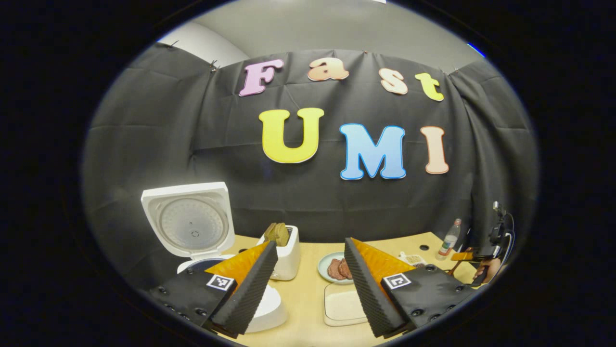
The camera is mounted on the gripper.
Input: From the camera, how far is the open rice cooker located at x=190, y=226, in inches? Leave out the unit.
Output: 12
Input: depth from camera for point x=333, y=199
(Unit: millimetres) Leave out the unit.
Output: 796
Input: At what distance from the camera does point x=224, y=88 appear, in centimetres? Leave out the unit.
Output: 81
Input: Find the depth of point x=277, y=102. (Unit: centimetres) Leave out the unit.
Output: 79
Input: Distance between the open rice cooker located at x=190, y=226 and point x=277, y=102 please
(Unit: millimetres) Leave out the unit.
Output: 817
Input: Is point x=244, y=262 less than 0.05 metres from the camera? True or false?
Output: False.
